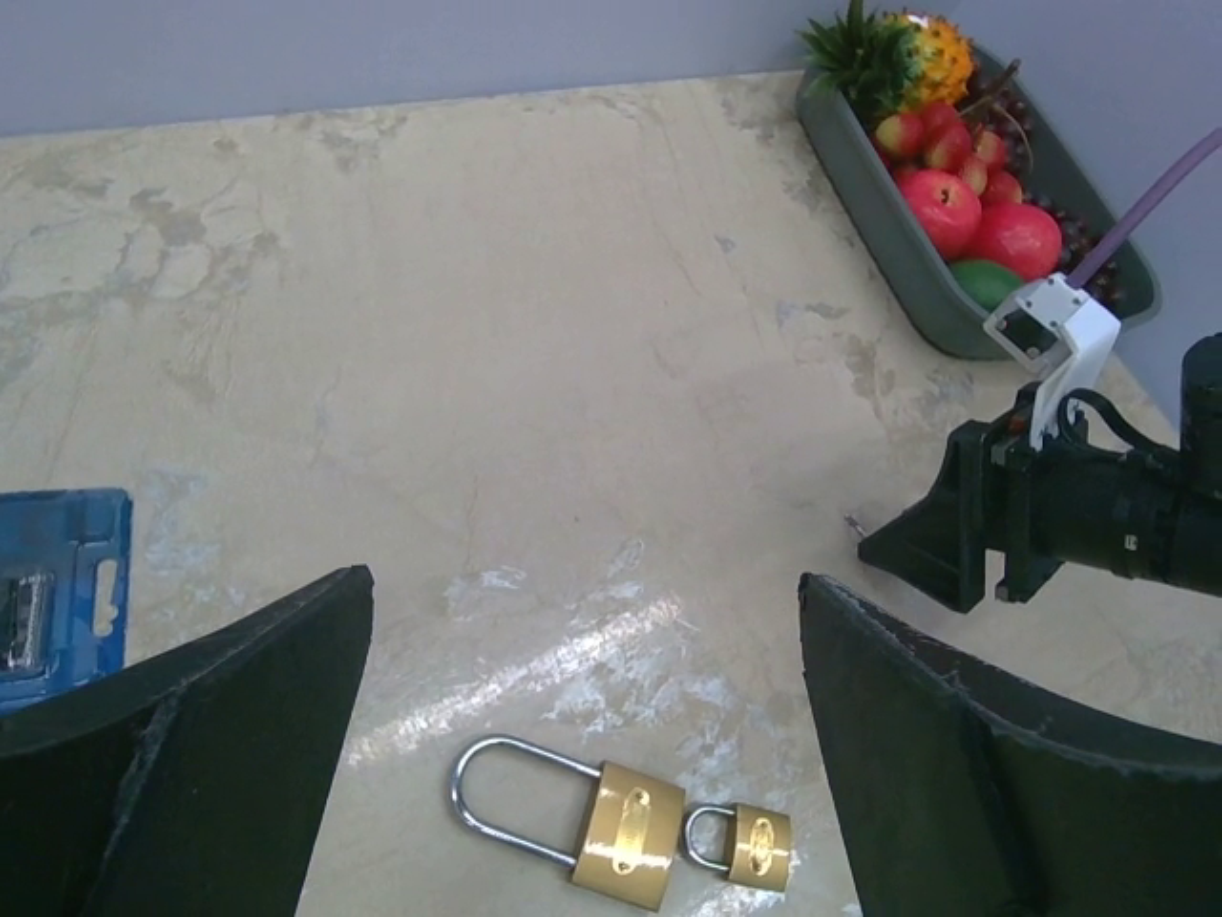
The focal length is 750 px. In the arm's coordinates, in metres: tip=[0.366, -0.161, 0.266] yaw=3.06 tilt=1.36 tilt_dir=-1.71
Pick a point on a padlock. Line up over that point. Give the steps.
Padlock: at (634, 816)
Spot straight below the gripper: (456, 761)
Gap right in the image ≈ 0.087 m
Gap up in the image ≈ -0.023 m
Image right, in the arm's axes = (cos(yaw), sin(yaw)) = (cos(3.06), sin(3.06)) = (-0.997, 0.082)
Image up, in the arm's axes = (-sin(yaw), cos(yaw)) = (-0.082, -0.997)
Move = gap right * image right + gap up * image up = 0.087 * (-0.997, 0.082) + (-0.023) * (-0.082, -0.997) = (-0.085, 0.030) m
New position = tip + move = (0.366, -0.161) + (-0.085, 0.030) = (0.281, -0.131) m
Distance to move = sqrt((-0.085)^2 + 0.030^2) = 0.090 m
Already lined up (within 0.02 m)? 0.090 >= 0.02, so no
